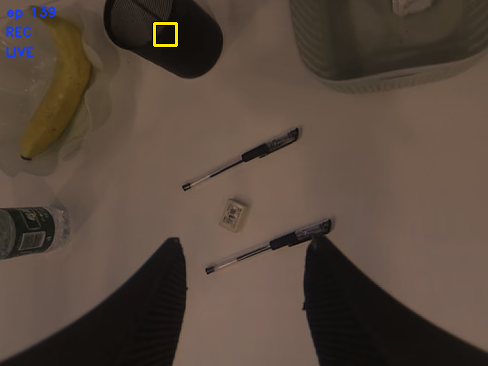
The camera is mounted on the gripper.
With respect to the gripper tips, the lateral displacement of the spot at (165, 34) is 7 cm to the left.
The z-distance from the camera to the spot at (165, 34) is 35 cm.
